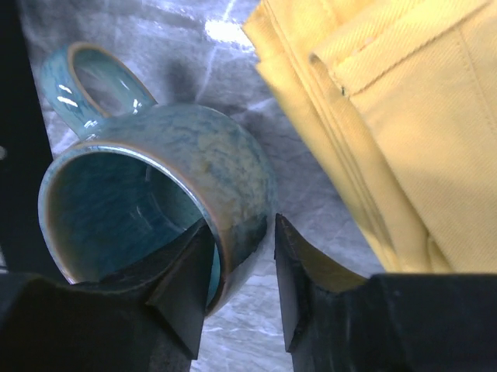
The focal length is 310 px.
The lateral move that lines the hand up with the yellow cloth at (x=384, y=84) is 5.5 cm right.
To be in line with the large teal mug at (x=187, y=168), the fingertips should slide 1.9 cm left.
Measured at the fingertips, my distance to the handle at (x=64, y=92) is 9.4 cm.
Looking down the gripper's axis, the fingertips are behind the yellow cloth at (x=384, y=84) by 2.4 cm.
